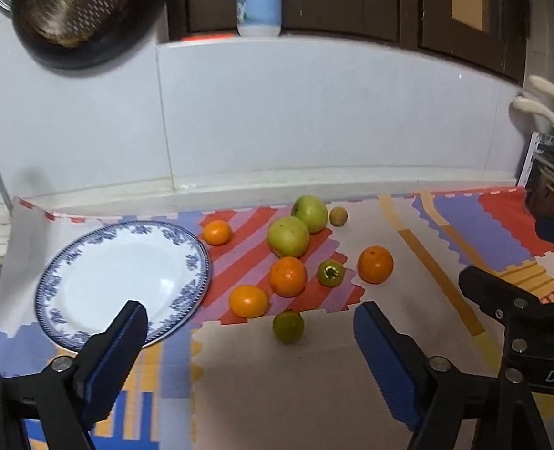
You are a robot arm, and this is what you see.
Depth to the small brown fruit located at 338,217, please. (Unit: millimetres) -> 401 millimetres
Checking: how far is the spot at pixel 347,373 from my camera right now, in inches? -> 8.9 inches
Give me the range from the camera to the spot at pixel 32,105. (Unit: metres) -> 0.279 metres
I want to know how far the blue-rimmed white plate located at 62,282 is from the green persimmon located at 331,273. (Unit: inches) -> 12.5 inches
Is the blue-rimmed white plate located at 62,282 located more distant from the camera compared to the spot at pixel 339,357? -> Yes
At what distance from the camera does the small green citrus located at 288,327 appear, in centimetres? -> 24.5 centimetres
